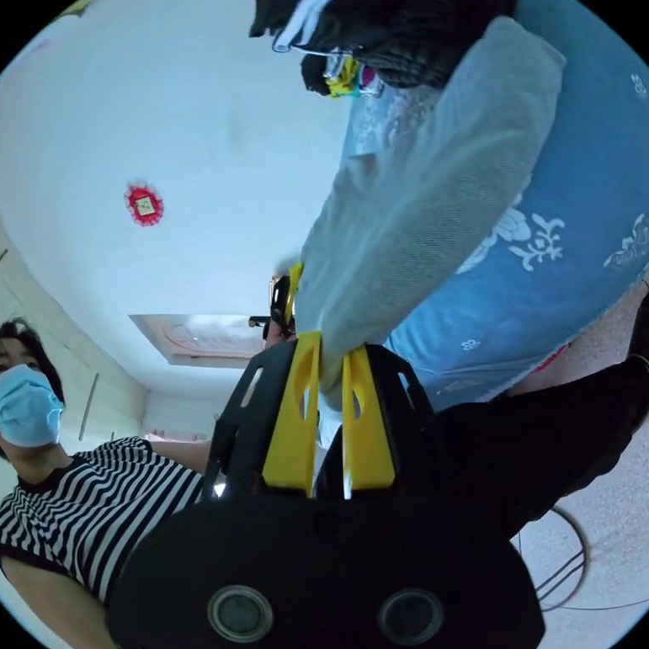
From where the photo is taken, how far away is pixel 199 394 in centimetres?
322.9

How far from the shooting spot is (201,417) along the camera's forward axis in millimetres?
3061

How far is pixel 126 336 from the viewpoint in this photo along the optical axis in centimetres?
192.7

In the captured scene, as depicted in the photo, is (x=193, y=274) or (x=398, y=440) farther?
(x=193, y=274)

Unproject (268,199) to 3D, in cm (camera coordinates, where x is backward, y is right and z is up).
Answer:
(-104.2, -26.6, 60.4)

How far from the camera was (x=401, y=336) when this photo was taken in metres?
0.33

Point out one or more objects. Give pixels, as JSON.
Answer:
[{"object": "jeans", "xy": [426, 209]}]

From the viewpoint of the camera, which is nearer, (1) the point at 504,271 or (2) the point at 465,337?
(1) the point at 504,271

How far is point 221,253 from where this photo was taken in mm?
1290

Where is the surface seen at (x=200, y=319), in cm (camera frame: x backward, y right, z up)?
(-189.5, -107.0, 5.8)

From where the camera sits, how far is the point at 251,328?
2.09 metres

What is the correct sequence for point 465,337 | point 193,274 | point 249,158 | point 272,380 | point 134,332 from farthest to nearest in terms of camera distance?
point 134,332 > point 193,274 > point 249,158 > point 465,337 > point 272,380

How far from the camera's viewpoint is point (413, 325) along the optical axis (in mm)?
291

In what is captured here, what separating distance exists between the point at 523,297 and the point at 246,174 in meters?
1.13

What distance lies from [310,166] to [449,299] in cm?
97.3

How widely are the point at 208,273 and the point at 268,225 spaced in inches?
21.78

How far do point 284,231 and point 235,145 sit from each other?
20.08 inches

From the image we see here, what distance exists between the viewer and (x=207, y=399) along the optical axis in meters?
3.21
